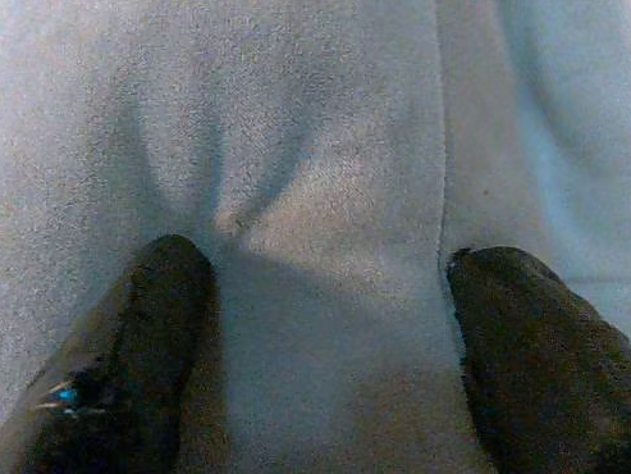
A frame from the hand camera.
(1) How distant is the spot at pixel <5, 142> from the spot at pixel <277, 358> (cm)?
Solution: around 6.6 centimetres
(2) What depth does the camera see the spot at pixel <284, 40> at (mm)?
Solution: around 97 millimetres
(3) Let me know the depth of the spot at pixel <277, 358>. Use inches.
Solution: around 3.7 inches
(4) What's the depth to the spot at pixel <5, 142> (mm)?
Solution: around 97 millimetres
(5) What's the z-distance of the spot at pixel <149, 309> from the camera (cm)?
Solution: around 7.9 centimetres
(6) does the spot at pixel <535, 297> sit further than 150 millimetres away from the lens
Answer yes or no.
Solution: no
